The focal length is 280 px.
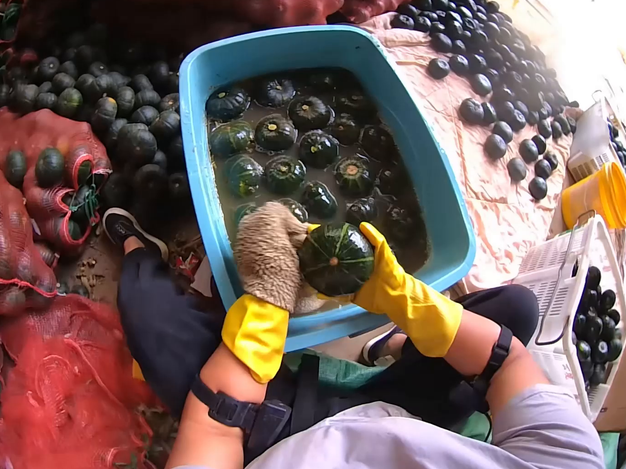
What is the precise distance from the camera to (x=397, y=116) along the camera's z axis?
56.3 centimetres

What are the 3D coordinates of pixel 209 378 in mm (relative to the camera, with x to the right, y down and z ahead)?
(-120, 172, 285)

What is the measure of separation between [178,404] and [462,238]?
20.90 inches

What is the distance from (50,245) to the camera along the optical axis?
0.49 m

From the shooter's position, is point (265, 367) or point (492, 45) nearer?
point (265, 367)

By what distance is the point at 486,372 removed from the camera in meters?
0.30

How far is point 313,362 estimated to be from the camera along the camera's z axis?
18.97 inches

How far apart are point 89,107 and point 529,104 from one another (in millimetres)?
1724

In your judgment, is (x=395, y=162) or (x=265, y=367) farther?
(x=395, y=162)

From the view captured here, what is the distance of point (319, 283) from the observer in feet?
1.15

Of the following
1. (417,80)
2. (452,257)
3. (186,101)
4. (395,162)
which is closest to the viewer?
(186,101)

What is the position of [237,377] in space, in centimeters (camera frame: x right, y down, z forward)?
(-8.4, 16.7, 28.6)

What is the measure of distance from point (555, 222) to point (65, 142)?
5.965ft

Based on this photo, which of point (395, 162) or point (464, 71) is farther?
point (464, 71)

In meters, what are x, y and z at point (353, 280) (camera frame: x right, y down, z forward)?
(0.049, 0.056, 0.339)

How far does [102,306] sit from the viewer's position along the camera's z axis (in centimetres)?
58.8

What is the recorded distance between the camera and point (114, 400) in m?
0.46

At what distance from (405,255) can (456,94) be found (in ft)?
2.55

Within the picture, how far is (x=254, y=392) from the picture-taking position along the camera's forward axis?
0.29 meters

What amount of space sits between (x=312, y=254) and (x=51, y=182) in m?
0.63

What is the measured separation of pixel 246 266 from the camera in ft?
1.11

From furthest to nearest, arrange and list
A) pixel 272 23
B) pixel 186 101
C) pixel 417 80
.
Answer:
pixel 417 80, pixel 272 23, pixel 186 101

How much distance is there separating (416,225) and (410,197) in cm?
6.1
